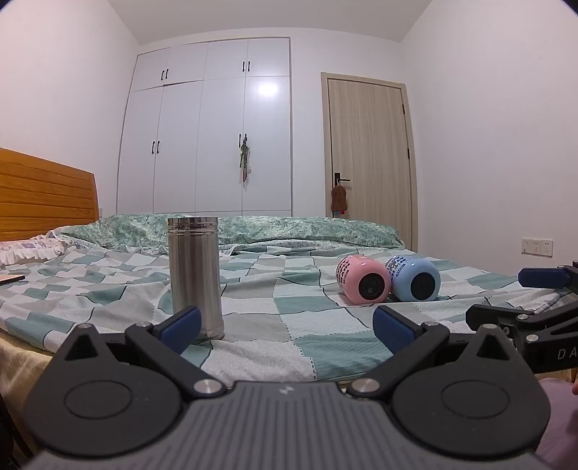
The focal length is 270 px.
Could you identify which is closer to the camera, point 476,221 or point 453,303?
point 453,303

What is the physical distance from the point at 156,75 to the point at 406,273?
304.7 centimetres

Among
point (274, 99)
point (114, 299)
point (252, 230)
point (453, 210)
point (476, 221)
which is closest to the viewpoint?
point (114, 299)

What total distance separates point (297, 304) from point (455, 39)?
96.89 inches

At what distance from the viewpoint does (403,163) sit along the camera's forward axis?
2.442 m

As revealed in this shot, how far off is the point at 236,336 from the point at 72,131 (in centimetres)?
224.6

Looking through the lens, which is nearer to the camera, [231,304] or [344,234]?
[231,304]

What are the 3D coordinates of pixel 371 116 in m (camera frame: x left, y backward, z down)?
(-0.829, -2.398, -1.239)

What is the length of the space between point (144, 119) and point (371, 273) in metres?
2.758

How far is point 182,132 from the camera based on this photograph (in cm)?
230.5

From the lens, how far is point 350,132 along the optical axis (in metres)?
2.397

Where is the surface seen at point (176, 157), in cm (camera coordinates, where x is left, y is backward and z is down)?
(105.2, -231.7, -79.4)

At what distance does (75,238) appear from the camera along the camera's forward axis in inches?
41.52

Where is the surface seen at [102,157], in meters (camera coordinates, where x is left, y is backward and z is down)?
(1.718, -1.991, -0.774)

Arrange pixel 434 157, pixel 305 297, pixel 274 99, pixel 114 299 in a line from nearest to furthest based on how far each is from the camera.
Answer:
pixel 114 299 < pixel 305 297 < pixel 434 157 < pixel 274 99

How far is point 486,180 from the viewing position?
4.931ft

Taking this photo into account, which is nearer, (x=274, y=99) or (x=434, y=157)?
(x=434, y=157)

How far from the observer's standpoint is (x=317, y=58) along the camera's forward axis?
2333mm

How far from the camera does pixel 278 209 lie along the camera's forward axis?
2398 mm

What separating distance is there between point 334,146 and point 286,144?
17.71 inches

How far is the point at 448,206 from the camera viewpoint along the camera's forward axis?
1.993 m

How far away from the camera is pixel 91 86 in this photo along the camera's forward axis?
159.4cm

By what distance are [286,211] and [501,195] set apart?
1.772m
